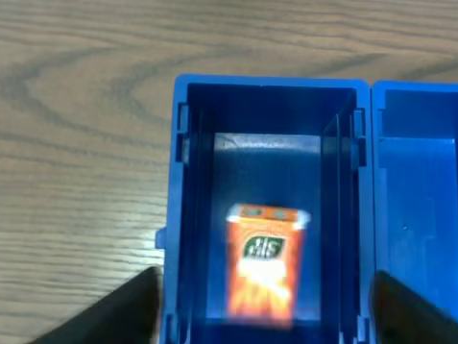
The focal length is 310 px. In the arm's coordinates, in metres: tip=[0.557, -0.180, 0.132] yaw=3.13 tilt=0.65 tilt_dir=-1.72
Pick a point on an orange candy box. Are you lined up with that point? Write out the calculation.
Orange candy box: pixel (266, 269)
Where the gripper would land if lowered vertically: (254, 262)
Error right in the image ~ 0.006 m
Error up in the image ~ -0.004 m
Image right, in the arm's axes = (cos(yaw), sin(yaw)) = (cos(3.13), sin(3.13)) = (-1.000, 0.012)
Image up, in the arm's axes = (-sin(yaw), cos(yaw)) = (-0.012, -1.000)
Move = error right * image right + error up * image up = 0.006 * (-1.000, 0.012) + (-0.004) * (-0.012, -1.000) = (-0.006, 0.004) m
Target = tip + move = (0.557, -0.180) + (-0.006, 0.004) = (0.551, -0.176) m
Distance to move = sqrt((-0.006)**2 + 0.004**2) = 0.007 m
Lined up (within 0.02 m)? 0.007 < 0.02, so yes
